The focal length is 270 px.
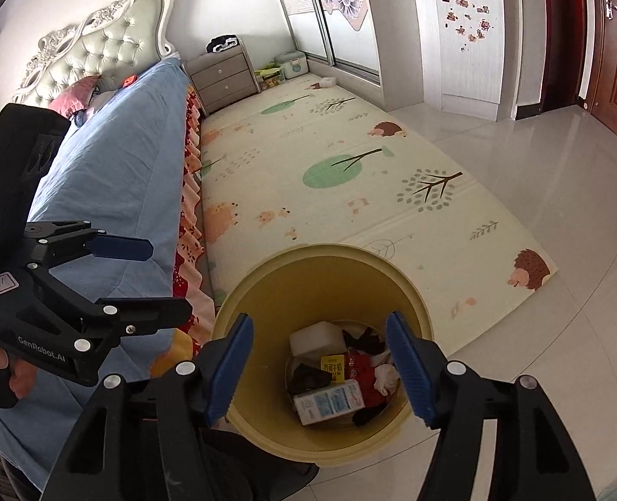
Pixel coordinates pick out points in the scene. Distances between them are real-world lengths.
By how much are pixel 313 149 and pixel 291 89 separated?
842 mm

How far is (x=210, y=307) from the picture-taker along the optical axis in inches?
21.68

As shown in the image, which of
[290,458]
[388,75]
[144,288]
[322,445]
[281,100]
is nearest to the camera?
[290,458]

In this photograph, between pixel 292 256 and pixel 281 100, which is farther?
pixel 281 100

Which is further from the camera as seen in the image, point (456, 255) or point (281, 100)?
point (281, 100)

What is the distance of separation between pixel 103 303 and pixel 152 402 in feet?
0.207

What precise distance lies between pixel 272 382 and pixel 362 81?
132.1 centimetres

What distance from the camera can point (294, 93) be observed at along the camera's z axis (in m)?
1.439

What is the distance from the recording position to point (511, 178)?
2.252 feet

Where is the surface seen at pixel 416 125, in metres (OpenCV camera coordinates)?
(0.450, -0.530, 0.965)

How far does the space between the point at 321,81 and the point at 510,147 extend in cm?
112.6

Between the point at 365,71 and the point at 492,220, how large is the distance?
993mm

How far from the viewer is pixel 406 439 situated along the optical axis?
40.3cm

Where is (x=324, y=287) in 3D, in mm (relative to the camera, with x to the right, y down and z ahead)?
(27, 62, 444)

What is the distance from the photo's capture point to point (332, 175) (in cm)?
86.6

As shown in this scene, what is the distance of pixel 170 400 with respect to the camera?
60mm

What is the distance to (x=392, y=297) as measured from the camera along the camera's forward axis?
0.360 meters

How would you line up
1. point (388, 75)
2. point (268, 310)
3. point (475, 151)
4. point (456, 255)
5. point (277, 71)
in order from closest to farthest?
point (268, 310) → point (456, 255) → point (475, 151) → point (388, 75) → point (277, 71)

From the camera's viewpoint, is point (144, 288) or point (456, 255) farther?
point (456, 255)

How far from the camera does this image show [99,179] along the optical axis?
1.116 ft

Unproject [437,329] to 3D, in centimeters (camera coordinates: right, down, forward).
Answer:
(27.7, 17.1, 50.7)

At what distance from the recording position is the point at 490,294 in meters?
0.510
